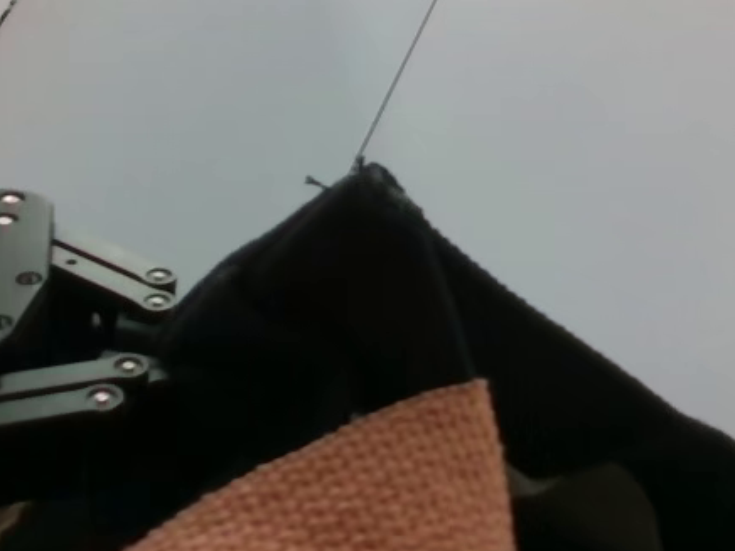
> What's the depth to the surface at (x=533, y=356) (cm)? Just the number.
16.1
> How far away does the surface at (x=467, y=470) sit from the point where this was shot (cm)? Just the number.
13.5
> Report the point-to-point distance between the surface at (x=39, y=371) and the surface at (x=599, y=154). Report lengths in cm. Just the number.
48.5
> Compared with the surface at (x=437, y=415), is the surface at (x=599, y=154) farther from the camera?
yes
